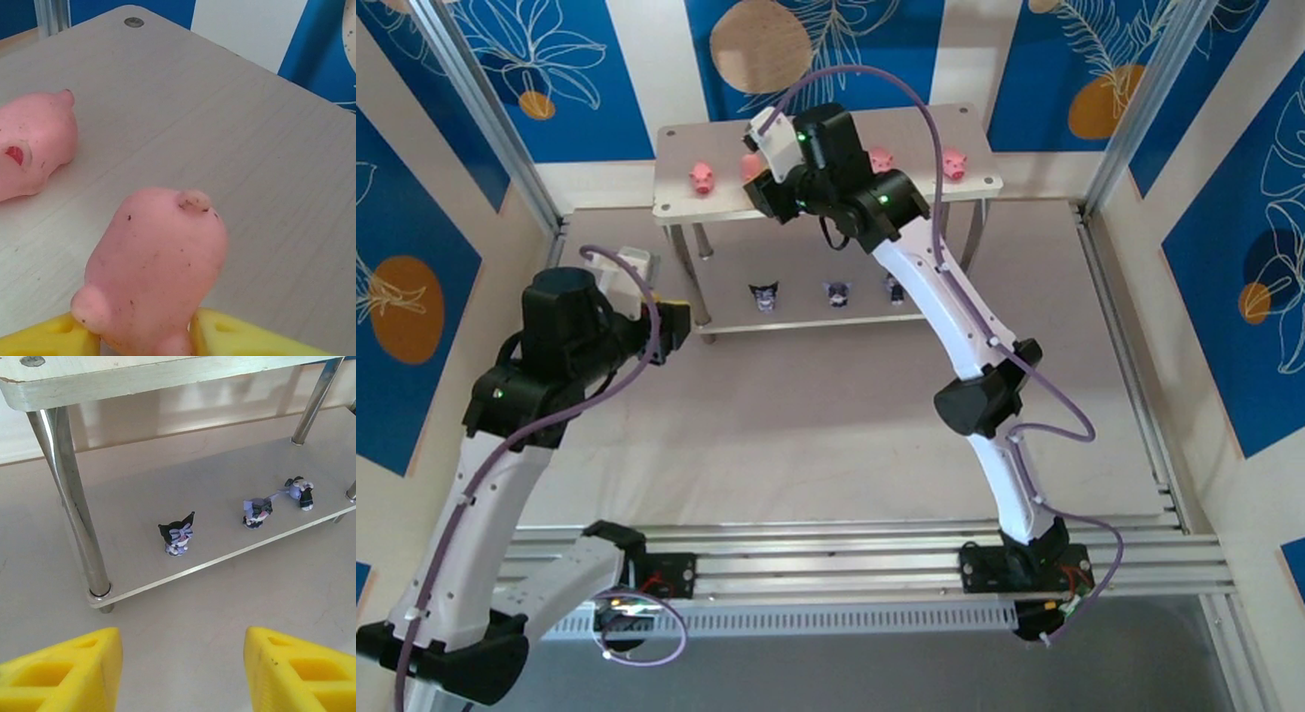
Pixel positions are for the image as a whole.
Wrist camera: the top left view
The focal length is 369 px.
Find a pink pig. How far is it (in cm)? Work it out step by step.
Location: (156, 270)
Endpoints: (92, 253), (211, 288)
Size in pixels = sqrt((211 - 92)^2 + (288 - 253)^2) = 124 px
Physical size: about 2.8 cm
Depth = focal length * physical size / size in pixels = 369 * 2.8 / 124 = 8.3 cm
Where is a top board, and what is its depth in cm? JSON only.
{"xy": [282, 196], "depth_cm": 14.6}
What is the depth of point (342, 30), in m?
0.321
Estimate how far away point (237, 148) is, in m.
0.161
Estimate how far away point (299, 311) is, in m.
0.117
